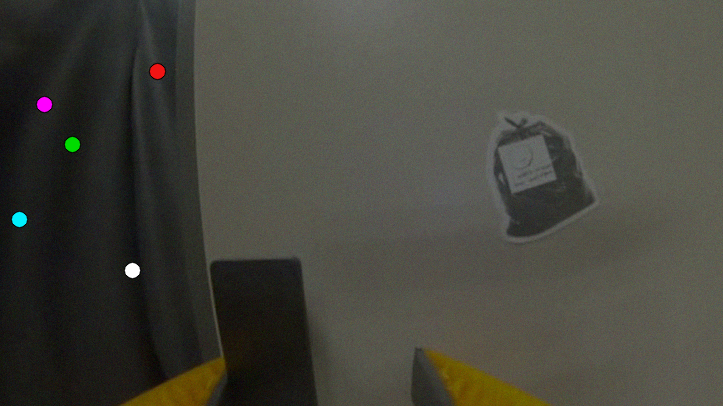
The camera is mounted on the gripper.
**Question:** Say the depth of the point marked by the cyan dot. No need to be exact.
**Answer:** 50 centimeters.

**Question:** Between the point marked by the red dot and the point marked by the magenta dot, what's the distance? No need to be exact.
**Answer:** 24 centimeters.

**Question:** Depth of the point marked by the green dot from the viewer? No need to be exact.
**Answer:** 61 centimeters.

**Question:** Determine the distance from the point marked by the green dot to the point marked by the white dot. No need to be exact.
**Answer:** 29 centimeters.

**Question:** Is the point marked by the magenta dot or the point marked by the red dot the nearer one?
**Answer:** The point marked by the magenta dot.

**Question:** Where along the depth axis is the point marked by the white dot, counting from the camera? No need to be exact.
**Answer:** 67 centimeters.

